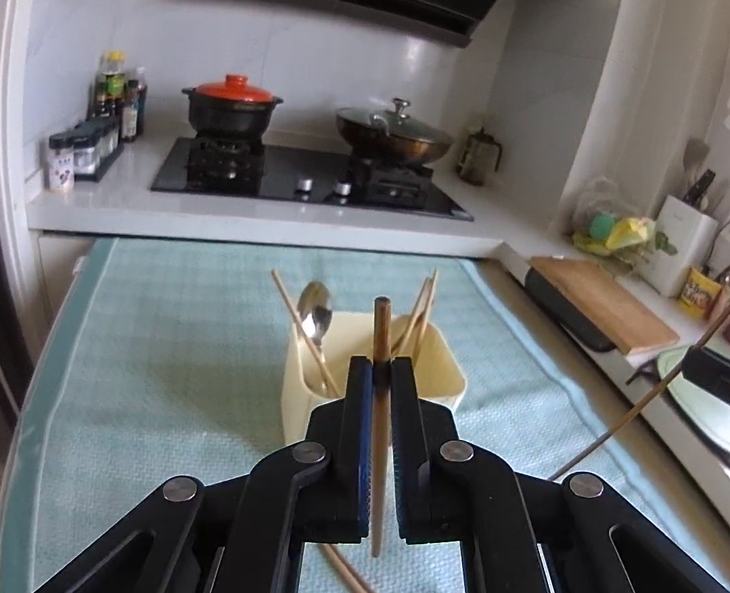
**In three-dimensional space, how far apart are point column 339, row 170 and point column 203, row 135 (inches)? Reply in plain English.**
approx 14.8in

**Is point column 440, row 188 at less than 110in from the camera?**
Yes.

**Please report the distance between the lens and point column 339, row 170. In inches, please. Reply in plain English.**
It's about 42.7in away.

